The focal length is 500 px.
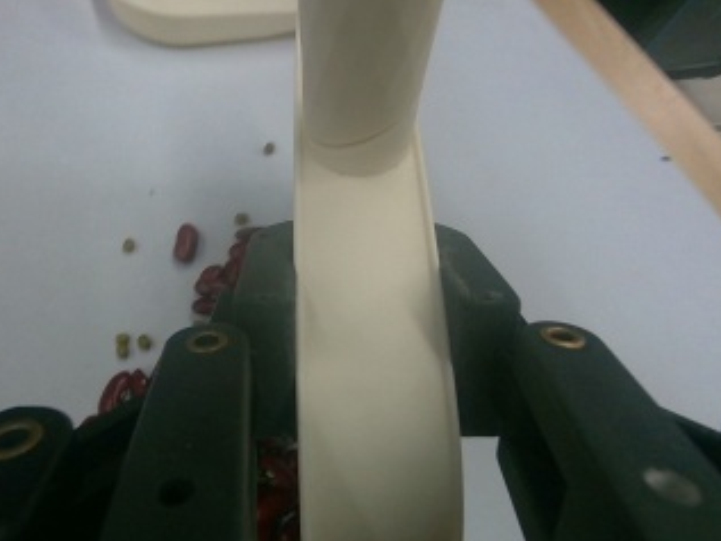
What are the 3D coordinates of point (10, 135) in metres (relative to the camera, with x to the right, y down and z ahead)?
(-0.144, -0.056, 0.191)

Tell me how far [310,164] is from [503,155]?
196 millimetres

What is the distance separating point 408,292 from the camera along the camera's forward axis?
3.40 inches

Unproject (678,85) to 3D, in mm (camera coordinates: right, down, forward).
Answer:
(1138, -666, 1862)

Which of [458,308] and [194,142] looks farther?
[194,142]

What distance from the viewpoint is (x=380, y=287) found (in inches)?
3.39

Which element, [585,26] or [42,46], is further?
[585,26]

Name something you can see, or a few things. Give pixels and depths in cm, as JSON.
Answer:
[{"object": "brush", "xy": [374, 339], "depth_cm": 8.2}, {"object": "beans", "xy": [208, 283], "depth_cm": 18.1}]

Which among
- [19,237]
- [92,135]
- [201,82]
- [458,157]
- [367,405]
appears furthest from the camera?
[458,157]

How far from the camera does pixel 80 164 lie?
0.634ft

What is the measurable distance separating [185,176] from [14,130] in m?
0.072

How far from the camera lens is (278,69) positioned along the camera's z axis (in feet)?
0.835

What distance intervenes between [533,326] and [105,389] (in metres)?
0.134

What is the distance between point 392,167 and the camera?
0.096m

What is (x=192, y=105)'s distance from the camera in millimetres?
226

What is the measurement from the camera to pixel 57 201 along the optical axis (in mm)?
182

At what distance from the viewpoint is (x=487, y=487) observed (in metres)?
0.175

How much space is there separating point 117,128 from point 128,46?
5.5 centimetres
